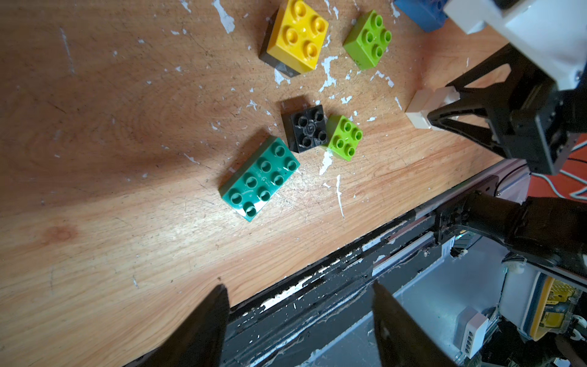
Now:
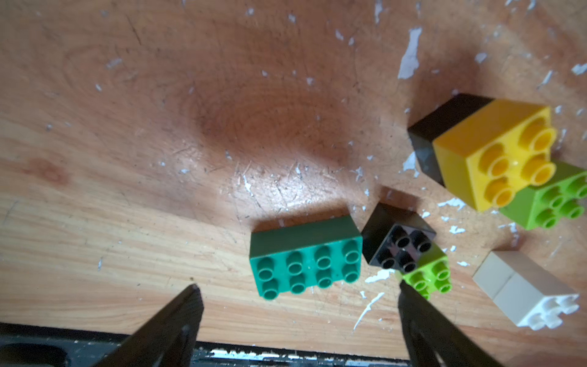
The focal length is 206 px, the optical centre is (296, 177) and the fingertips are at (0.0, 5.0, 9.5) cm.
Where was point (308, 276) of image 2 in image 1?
[267, 185]
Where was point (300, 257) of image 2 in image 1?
[251, 175]
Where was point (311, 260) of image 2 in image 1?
[259, 172]
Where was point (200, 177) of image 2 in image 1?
[158, 173]
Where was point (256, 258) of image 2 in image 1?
[225, 194]
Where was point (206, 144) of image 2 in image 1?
[146, 149]
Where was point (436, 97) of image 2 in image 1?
[259, 29]
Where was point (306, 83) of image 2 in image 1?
[177, 71]
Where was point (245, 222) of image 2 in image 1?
[208, 185]
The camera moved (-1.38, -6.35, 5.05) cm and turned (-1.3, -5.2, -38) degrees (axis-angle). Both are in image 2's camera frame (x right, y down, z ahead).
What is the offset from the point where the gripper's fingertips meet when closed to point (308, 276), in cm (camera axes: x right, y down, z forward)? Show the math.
Match in image 1: (267, 185)
Lens distortion: small
Corrected for the turn = (267, 185) rotated by (1.3, 5.2, 38) degrees = (287, 167)
Parallax in y = 167 − 276 = -109 px
Pixels from centre = 167 − 177 = -10 px
Depth = (focal length × move down − pixels from centre × move ahead) ÷ parallax = (206 × (-6.35) − (-10) × 5.05) ÷ (-109) = (-1308.1 − (-50.5)) ÷ (-109) = -1257.6 ÷ (-109) = 11.5 cm
Right of the camera ≈ 0.7 cm
Down from the camera ≈ 5.2 cm
Offset = (right, down, depth) − fingertips = (0.7, 5.2, 11.5) − (0.0, 5.0, 9.5) = (0.7, 0.2, 2.0) cm
Between the fingers? no
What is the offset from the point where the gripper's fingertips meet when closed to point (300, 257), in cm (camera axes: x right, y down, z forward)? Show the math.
Match in image 1: (251, 175)
Lens distortion: small
Corrected for the turn = (251, 175) rotated by (1.3, 5.2, 38) degrees = (281, 150)
Parallax in y = 150 − 257 = -107 px
Pixels from centre = 150 − 177 = -27 px
Depth = (focal length × move down − pixels from centre × move ahead) ÷ parallax = (206 × (-6.35) − (-27) × 5.05) ÷ (-107) = (-1308.1 − (-136.35)) ÷ (-107) = -1171.75 ÷ (-107) = 11.0 cm
Right of the camera ≈ 0.2 cm
Down from the camera ≈ 3.9 cm
Offset = (right, down, depth) − fingertips = (0.2, 3.9, 11.0) − (0.0, 5.0, 9.5) = (0.2, -1.1, 1.5) cm
Between the fingers? no
